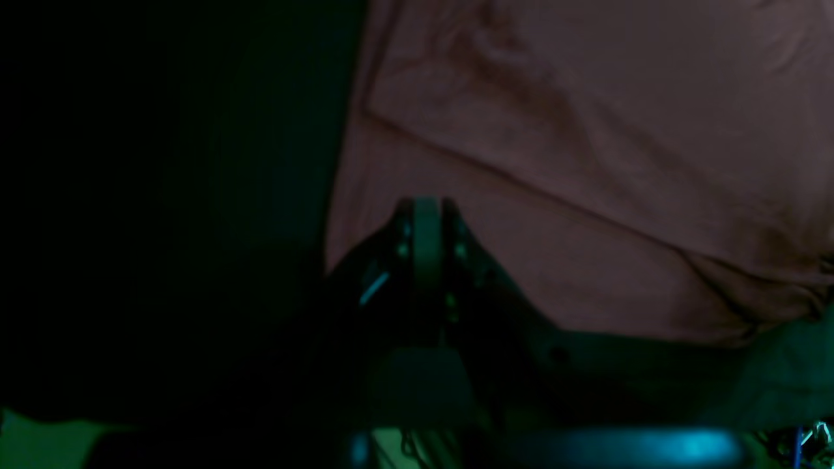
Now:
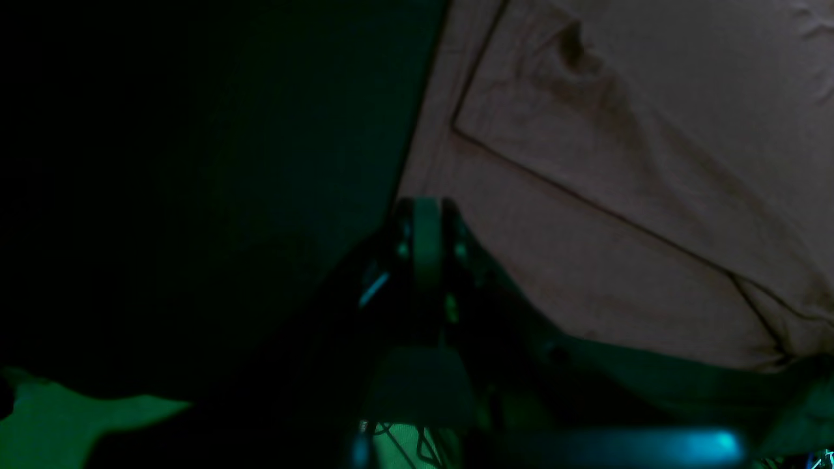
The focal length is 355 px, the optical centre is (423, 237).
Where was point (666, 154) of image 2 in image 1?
[601, 129]
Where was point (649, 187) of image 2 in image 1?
[585, 165]
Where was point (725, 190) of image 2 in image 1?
[666, 163]
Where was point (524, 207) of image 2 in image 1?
[451, 193]
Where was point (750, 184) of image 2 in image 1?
[692, 156]
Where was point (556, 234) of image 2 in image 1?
[489, 219]
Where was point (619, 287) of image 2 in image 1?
[562, 271]
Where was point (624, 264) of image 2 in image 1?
[566, 246]
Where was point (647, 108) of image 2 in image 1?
[576, 82]
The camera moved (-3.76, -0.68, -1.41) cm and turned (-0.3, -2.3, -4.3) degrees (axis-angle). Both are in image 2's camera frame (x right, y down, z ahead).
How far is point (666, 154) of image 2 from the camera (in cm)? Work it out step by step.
Same point in image 1: (601, 129)
Lens distortion: small
Without the rotation = (601, 129) rotated by (0.3, 2.3, 4.3) degrees = (627, 139)
Shift in x = 627 - 666 = -39 px
Pixels from centre = 627 - 423 = 204 px
Depth = (focal length * move right - pixels from centre * move ahead) / shift = (355 * (-3.76) - 204 * (-1.41)) / (-39) = (-1334.8 - (-287.64)) / (-39) = -1047.16 / (-39) = 26.9 cm
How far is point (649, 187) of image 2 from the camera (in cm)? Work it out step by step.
Same point in image 1: (585, 165)
Lens distortion: small
Without the rotation = (585, 165) rotated by (0.3, 2.3, 4.3) degrees = (608, 175)
Shift in x = 608 - 649 = -41 px
Pixels from centre = 608 - 423 = 185 px
Depth = (focal length * move right - pixels from centre * move ahead) / shift = (355 * (-3.76) - 185 * (-1.41)) / (-41) = (-1334.8 - (-260.85)) / (-41) = -1073.95 / (-41) = 26.2 cm
